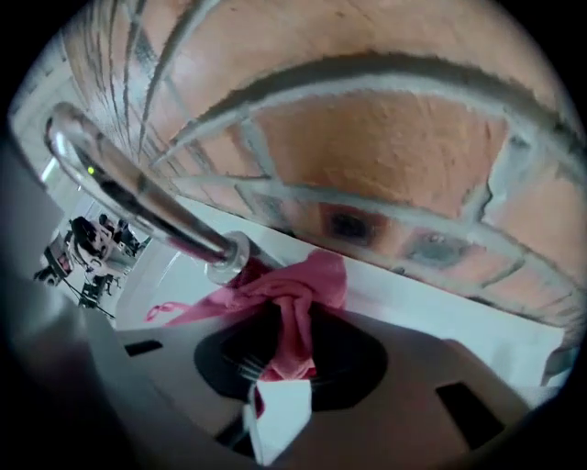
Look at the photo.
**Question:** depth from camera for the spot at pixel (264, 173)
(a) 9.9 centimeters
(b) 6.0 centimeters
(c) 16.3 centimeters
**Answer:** (a)

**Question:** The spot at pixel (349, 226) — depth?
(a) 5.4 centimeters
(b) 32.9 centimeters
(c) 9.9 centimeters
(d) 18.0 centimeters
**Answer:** (c)

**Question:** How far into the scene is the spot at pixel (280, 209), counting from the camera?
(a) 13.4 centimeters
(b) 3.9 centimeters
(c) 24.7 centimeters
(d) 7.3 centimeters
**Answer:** (a)

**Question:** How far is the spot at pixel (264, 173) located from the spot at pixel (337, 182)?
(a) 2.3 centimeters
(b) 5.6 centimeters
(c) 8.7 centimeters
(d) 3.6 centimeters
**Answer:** (b)

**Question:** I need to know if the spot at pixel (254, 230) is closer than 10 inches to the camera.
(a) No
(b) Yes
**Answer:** (b)

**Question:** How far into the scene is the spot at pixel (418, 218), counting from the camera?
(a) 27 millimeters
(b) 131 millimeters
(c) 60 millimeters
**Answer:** (c)

